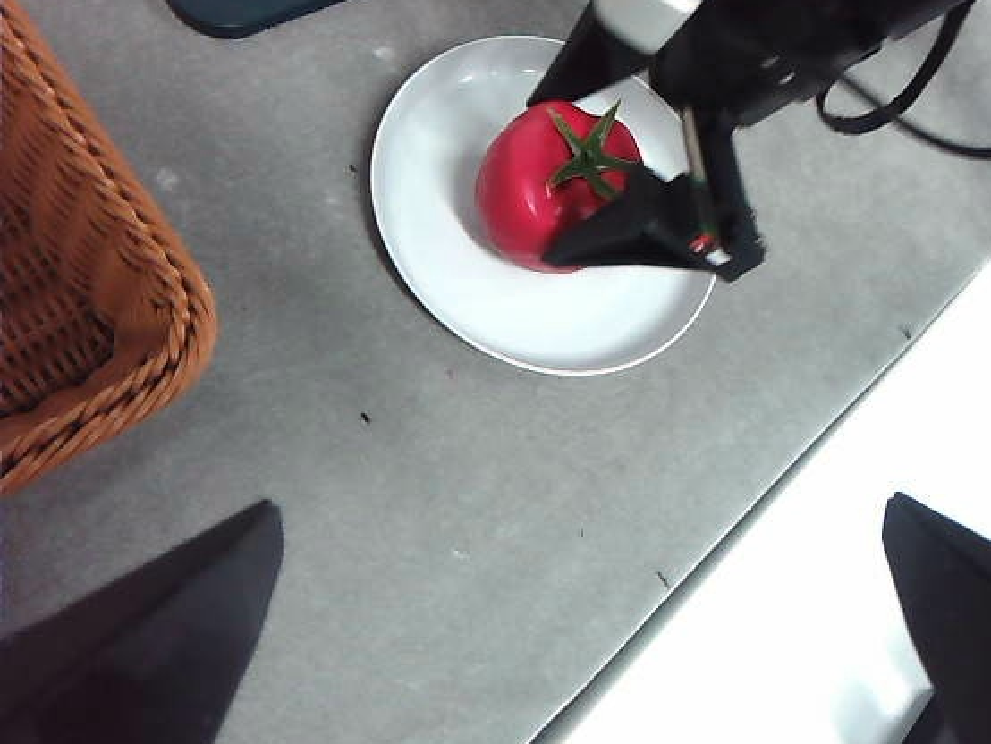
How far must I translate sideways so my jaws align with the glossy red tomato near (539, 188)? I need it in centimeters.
2.1 to the left
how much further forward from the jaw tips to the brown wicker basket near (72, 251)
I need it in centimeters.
20.2
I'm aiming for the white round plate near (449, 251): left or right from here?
left
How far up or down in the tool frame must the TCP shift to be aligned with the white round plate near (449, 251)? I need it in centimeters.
3.5 down
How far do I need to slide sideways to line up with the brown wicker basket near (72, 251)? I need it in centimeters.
20.0 to the left
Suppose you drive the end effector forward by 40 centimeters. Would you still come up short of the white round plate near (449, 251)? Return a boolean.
false
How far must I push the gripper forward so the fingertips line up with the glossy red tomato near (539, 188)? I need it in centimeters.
24.7
